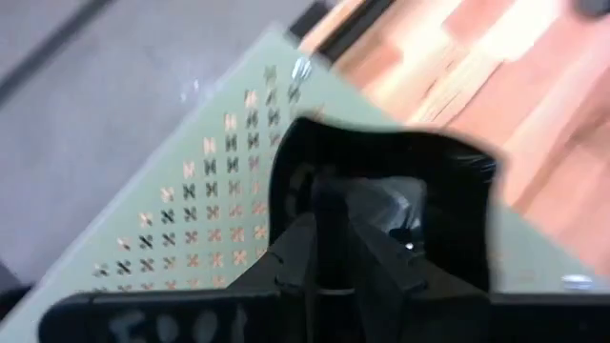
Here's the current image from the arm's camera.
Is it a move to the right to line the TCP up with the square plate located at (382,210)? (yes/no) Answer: yes
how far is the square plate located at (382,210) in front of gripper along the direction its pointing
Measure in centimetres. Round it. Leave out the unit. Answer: 2
